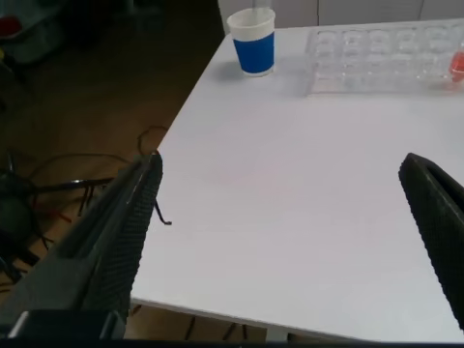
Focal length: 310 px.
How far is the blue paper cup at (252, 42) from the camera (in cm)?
49.6
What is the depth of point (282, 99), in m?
0.488
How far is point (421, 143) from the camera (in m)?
0.383
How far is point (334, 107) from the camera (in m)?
0.455
